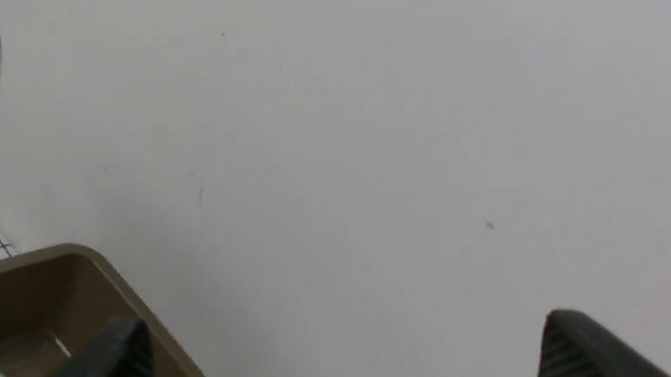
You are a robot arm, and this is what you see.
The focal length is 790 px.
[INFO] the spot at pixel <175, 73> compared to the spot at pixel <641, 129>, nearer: The spot at pixel <641, 129>.
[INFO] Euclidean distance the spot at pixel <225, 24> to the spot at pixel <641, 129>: 29.8 cm.
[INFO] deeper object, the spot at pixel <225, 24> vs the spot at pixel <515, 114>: The spot at pixel <225, 24>.
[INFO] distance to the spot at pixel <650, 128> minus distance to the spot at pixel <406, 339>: -11.0 cm.
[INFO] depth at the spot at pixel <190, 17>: 58.9 cm.
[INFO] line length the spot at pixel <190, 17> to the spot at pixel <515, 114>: 26.4 cm.
